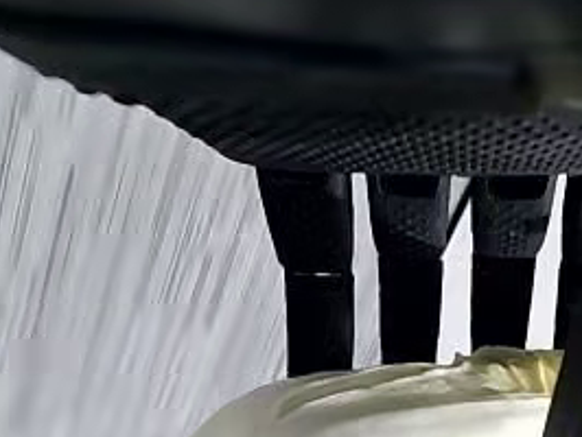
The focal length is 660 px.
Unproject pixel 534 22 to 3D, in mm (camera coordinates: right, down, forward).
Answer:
(20, -16, 55)

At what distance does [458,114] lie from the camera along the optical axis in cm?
6.9

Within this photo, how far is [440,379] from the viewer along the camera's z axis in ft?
0.381

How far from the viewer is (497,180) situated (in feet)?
0.374

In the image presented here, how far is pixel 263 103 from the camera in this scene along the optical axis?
75mm

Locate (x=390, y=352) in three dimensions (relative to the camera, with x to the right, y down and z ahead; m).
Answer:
(0.021, 0.029, 0.143)

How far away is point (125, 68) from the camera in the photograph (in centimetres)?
7.1

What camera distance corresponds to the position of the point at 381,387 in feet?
0.367

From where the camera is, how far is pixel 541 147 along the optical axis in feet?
0.243

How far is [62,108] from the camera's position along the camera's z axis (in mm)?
1086

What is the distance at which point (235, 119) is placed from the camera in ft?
0.265

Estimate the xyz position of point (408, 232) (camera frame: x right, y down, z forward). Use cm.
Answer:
(2.2, 0.2, 12.8)
